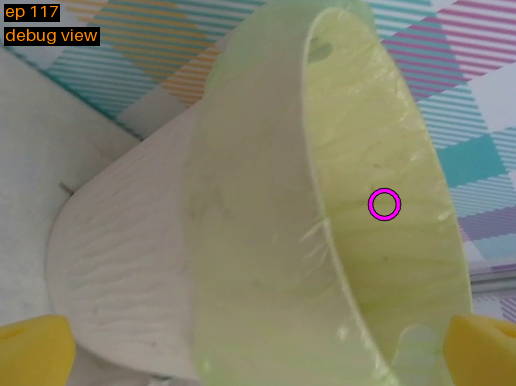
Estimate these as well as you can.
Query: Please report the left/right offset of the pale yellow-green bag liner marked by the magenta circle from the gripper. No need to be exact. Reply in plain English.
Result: Maybe 5 inches right.
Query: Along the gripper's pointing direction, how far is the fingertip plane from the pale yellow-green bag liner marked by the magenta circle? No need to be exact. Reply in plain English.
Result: 11 inches ahead.
